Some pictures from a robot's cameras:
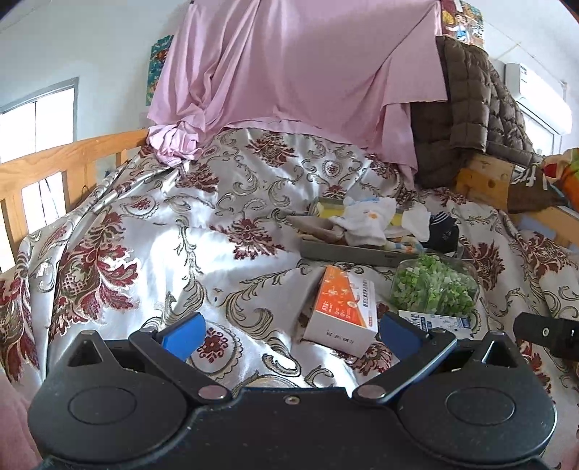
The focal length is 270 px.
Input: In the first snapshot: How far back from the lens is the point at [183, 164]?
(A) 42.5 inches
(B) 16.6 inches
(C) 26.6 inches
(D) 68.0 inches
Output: C
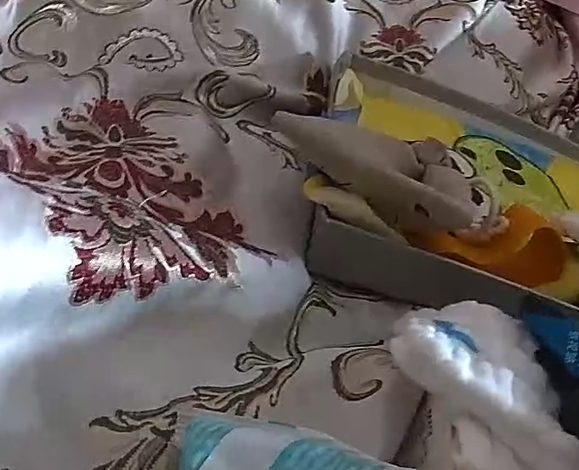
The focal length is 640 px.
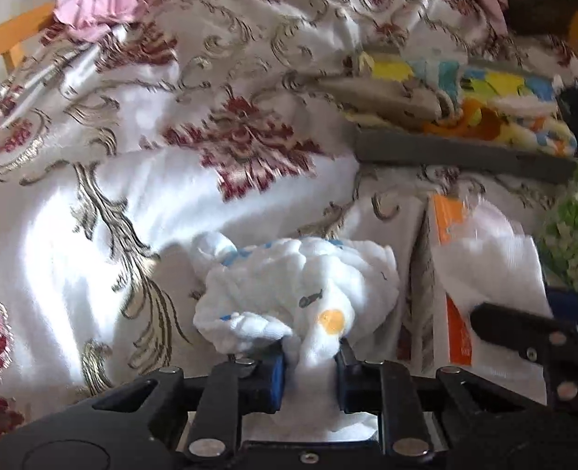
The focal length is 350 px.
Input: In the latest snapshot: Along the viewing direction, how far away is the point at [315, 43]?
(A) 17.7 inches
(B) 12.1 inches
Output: A
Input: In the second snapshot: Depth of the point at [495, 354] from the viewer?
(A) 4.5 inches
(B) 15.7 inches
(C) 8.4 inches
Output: C
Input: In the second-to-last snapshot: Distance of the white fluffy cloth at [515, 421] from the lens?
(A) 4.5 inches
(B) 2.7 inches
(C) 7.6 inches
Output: C
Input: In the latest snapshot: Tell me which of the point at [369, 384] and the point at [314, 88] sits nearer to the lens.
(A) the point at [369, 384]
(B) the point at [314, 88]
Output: A
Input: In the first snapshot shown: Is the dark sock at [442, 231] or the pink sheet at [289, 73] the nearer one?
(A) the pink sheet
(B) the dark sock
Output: B
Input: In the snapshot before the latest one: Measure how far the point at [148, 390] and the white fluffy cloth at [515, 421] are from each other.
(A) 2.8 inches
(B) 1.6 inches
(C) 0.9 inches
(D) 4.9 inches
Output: D
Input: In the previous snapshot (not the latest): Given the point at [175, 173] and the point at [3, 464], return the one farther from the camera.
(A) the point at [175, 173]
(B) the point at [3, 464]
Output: A
